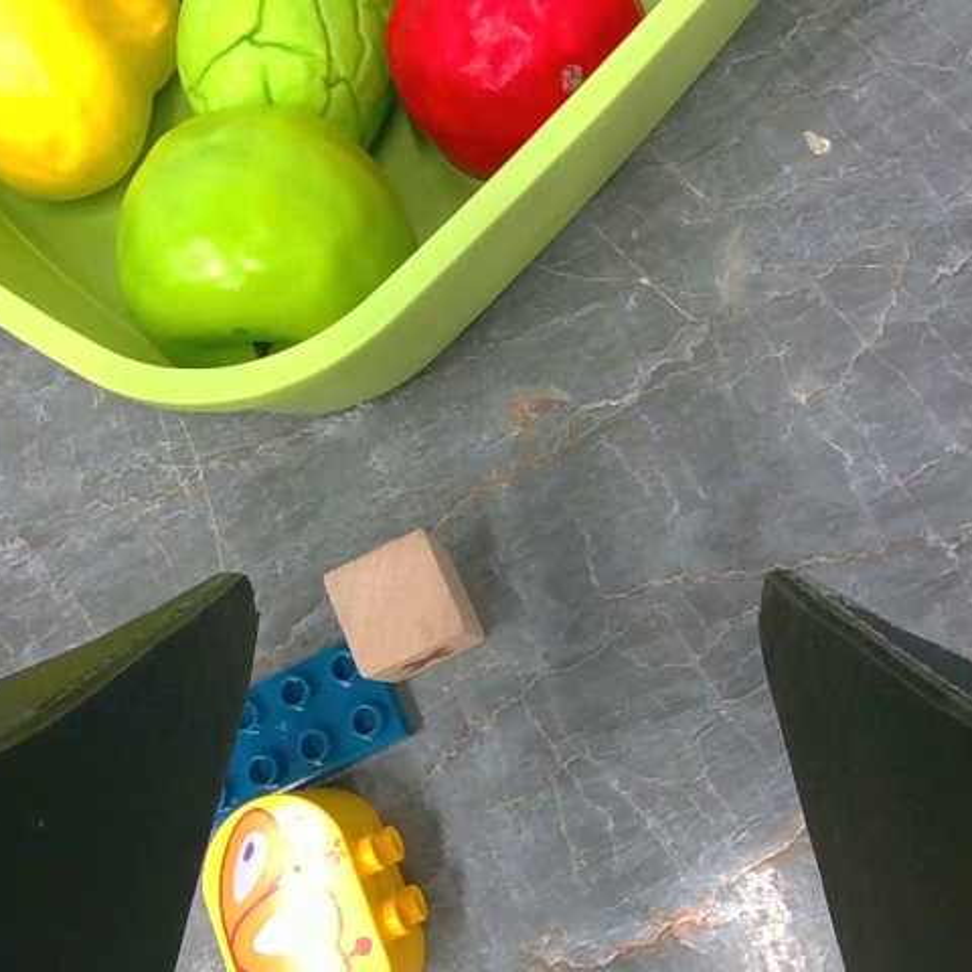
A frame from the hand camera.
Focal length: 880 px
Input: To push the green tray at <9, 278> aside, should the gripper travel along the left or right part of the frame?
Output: left
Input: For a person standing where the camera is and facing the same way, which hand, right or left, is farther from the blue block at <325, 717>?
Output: right
